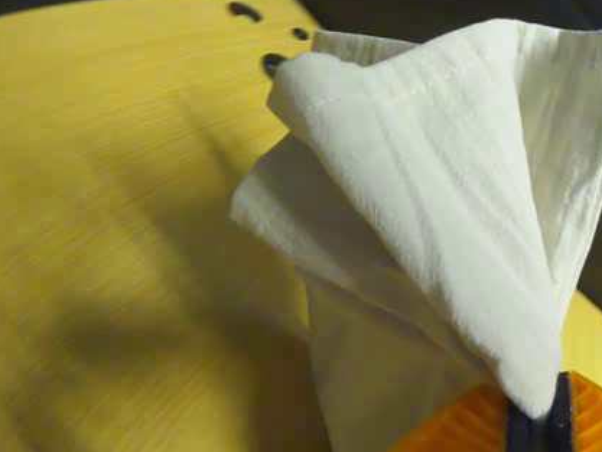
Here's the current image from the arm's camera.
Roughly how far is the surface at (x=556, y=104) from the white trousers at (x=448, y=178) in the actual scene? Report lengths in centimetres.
Approx. 5.7 cm
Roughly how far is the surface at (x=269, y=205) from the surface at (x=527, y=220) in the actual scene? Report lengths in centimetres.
Approx. 7.3 cm
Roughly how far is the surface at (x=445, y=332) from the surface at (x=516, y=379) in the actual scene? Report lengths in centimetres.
Approx. 2.4 cm
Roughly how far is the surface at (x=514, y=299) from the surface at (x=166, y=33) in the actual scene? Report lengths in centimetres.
Approx. 41.8 cm
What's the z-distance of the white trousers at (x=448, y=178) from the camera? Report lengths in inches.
Approx. 4.5 in
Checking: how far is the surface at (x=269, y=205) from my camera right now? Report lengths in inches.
Approx. 5.2 in
